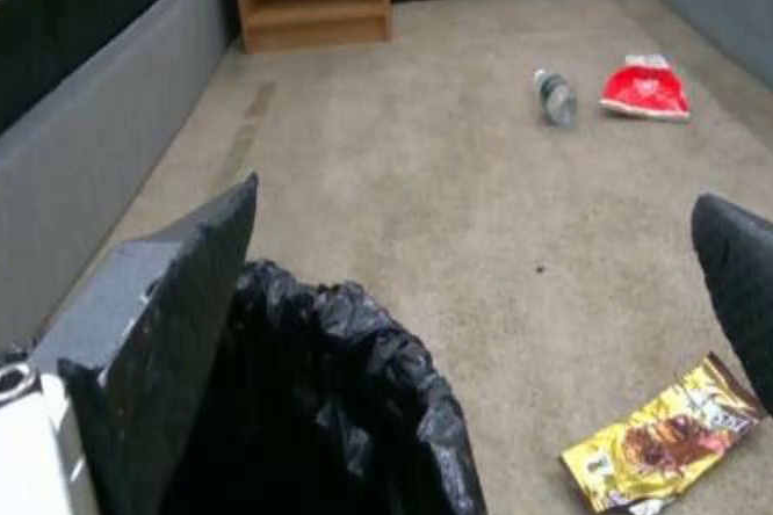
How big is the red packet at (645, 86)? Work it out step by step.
Real size: about 14.2 cm
Opposite edges: (607, 83), (683, 90)
Size in the image = sqrt((683 - 607)^2 + (90 - 83)^2) = 76 px
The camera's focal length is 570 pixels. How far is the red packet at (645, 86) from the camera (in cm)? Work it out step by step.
Depth = focal length * real size / size in the image = 570 * 14.2 / 76 = 106.5 cm
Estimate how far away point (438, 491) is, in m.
0.21
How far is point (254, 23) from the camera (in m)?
1.53
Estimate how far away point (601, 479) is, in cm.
52.3
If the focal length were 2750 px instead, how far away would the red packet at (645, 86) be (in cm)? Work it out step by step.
Depth = focal length * real size / size in the image = 2750 * 14.2 / 76 = 513.8 cm
